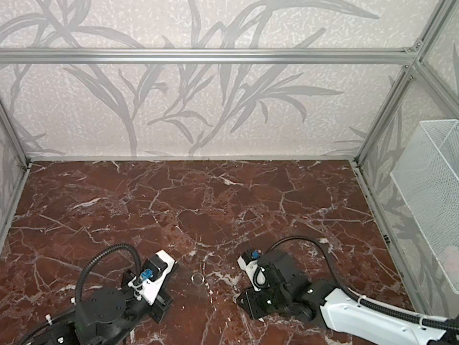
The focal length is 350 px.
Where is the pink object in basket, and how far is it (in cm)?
(453, 255), 75.2 cm
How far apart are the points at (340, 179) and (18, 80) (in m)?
1.07
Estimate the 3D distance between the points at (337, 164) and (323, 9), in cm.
53.5
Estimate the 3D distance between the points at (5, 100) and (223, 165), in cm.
72.4
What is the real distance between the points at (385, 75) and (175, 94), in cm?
61.8
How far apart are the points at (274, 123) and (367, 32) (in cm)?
35.8
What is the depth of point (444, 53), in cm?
90.3
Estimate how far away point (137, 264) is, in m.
0.55
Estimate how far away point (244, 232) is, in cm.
105.5
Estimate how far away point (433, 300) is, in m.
0.95
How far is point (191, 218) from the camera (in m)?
1.08
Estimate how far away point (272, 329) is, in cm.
87.3
